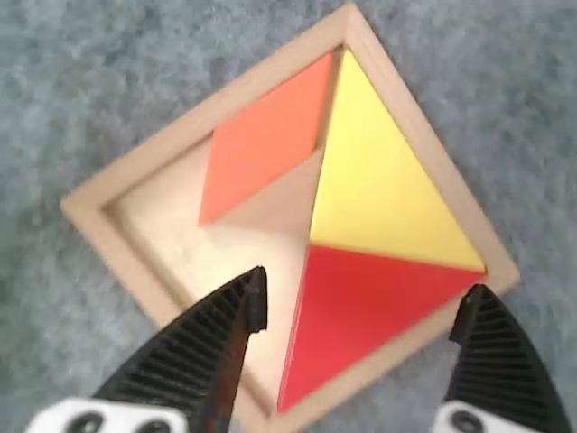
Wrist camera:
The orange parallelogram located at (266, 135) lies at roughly 0.146 meters from the camera.
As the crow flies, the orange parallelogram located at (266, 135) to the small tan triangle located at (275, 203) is 0.025 meters.
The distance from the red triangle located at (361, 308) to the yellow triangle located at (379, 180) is 0.048 meters.
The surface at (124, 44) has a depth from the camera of 0.144 meters.
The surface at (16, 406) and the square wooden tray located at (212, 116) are 0.137 meters apart.
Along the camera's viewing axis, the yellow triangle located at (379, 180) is 0.150 meters out.
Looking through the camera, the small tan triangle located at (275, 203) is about 0.151 meters away.
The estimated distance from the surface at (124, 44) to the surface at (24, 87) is 0.038 meters.
